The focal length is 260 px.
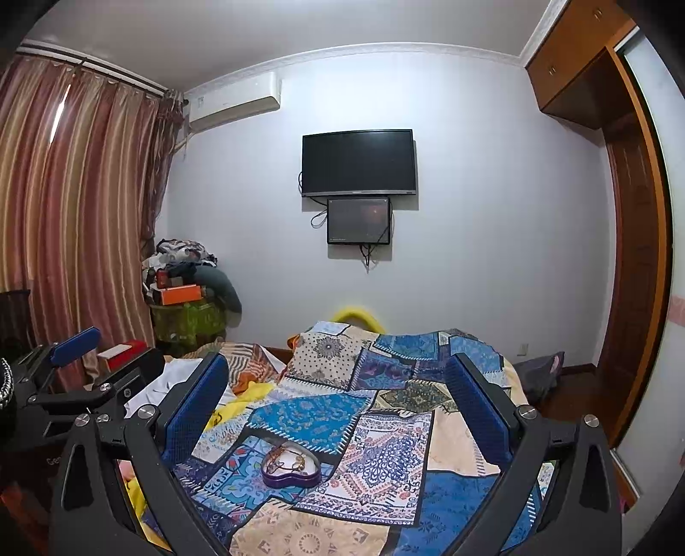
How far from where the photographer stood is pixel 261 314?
1.925 m

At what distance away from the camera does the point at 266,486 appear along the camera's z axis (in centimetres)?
33.7

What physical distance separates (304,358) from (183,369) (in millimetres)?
543

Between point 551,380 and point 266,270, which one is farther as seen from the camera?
point 266,270

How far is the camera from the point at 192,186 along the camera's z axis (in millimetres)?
1929

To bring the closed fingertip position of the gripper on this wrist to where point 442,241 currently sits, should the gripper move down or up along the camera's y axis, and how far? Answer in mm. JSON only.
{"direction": "up", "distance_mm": 302}

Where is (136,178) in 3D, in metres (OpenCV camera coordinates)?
(-1.583, -0.842, 1.570)

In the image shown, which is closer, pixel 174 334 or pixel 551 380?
pixel 551 380

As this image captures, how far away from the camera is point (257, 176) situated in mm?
1782

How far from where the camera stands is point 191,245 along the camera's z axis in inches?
68.01

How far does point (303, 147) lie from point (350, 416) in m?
1.626

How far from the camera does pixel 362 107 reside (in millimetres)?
1530

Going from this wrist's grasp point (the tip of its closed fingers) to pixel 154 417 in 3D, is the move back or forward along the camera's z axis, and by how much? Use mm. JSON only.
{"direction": "back", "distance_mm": 63}

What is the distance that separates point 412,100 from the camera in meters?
1.443

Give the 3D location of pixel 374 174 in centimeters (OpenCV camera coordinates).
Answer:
(25.5, -67.1, 152.9)

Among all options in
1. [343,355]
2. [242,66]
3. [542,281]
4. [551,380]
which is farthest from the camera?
[242,66]

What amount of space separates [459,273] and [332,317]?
0.899 m

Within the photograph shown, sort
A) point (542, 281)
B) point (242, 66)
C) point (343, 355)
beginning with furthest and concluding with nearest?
point (242, 66) > point (542, 281) > point (343, 355)

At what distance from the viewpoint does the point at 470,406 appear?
9.3cm

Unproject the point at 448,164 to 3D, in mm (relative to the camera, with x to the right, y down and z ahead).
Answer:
(740, -764, 1468)

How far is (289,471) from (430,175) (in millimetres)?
1678

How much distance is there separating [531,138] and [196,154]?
2.671 m

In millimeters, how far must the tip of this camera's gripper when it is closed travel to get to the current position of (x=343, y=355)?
775

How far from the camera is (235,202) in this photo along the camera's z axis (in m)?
1.850

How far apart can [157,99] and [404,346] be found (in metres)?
2.789

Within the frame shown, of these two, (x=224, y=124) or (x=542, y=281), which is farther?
(x=224, y=124)

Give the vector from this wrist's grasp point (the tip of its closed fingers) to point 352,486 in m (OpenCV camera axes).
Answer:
(0.027, 0.271, 0.184)
